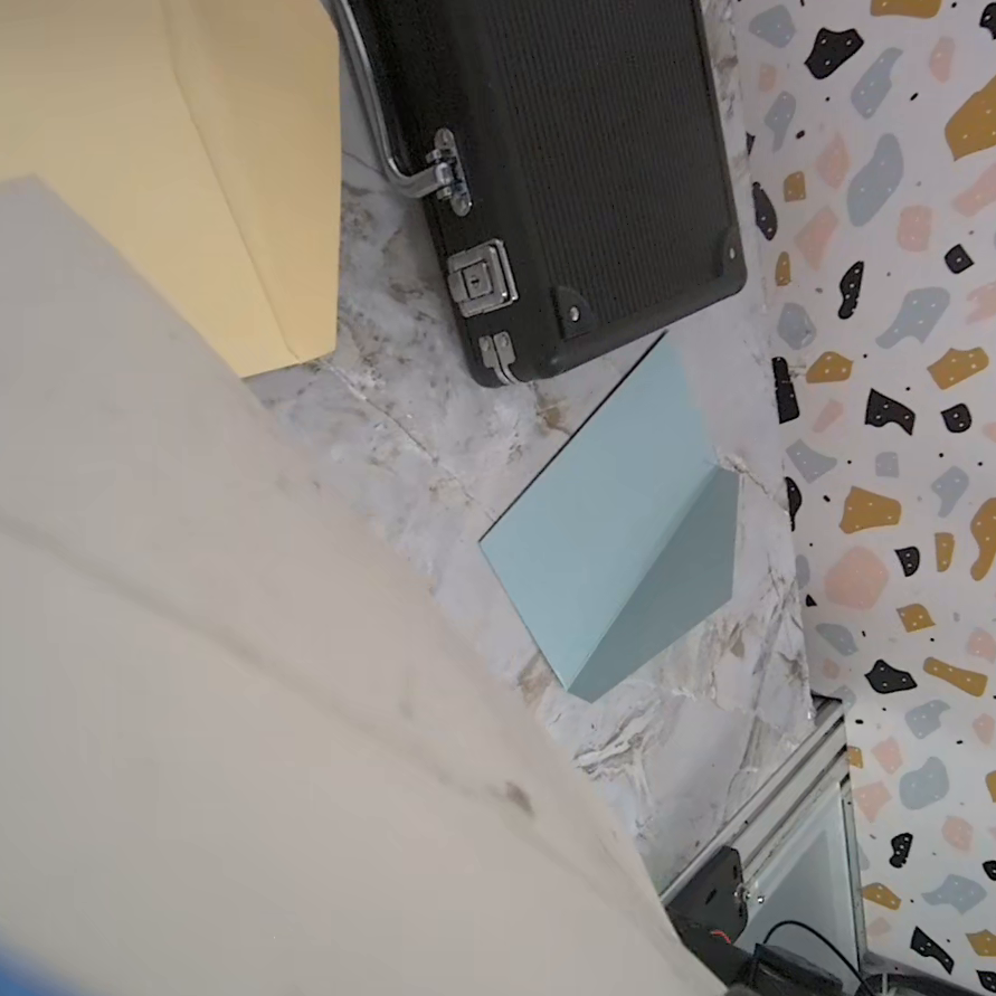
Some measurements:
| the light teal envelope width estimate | 136 mm |
